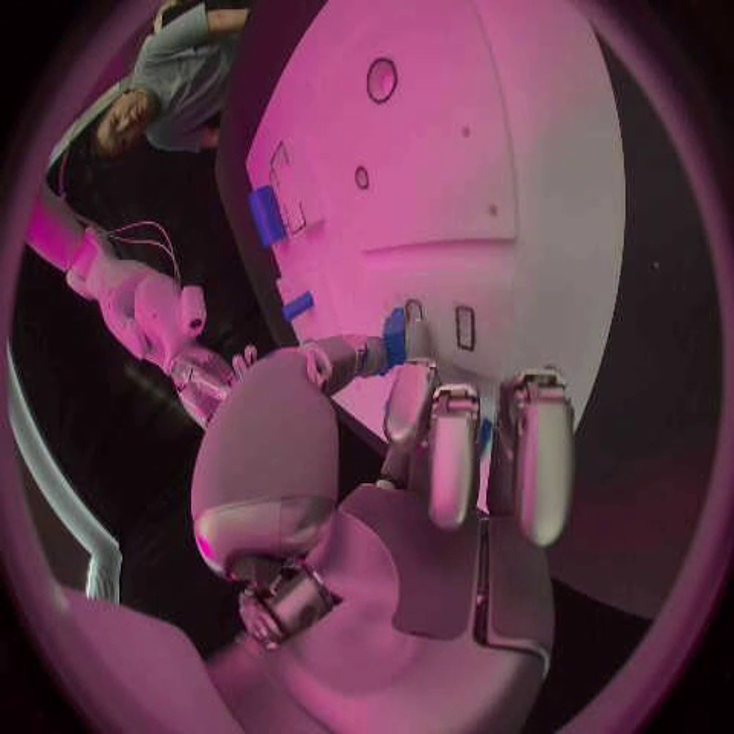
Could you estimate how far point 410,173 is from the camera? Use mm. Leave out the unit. 93
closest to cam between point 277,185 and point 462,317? point 462,317
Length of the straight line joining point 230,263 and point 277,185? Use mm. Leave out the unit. 457
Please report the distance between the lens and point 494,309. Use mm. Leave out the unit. 100
